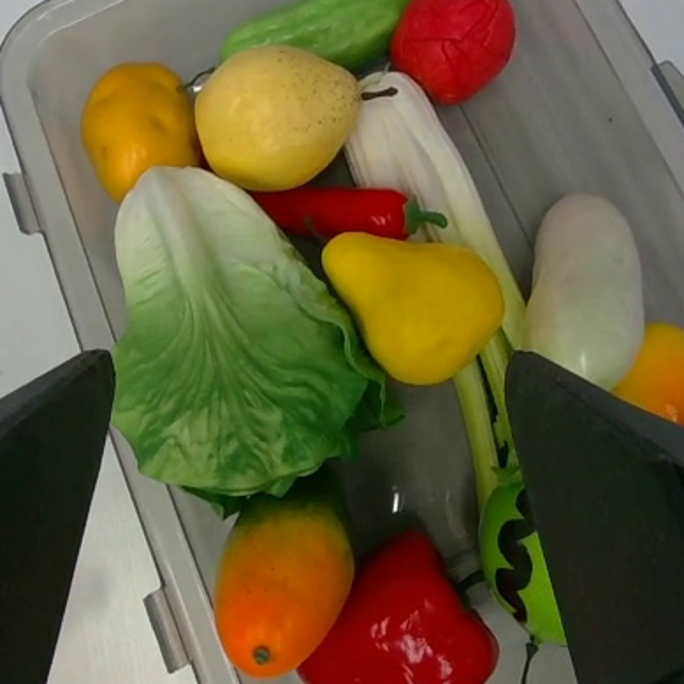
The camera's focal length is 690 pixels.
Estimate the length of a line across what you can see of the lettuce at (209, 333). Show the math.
Physical size ~ 16.3 cm
Edges: (129, 194), (294, 479)
Size in the image = sqrt((294 - 129)**2 + (479 - 194)**2) = 329 px
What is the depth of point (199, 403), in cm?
30.3
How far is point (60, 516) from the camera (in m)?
0.119
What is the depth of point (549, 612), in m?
0.289
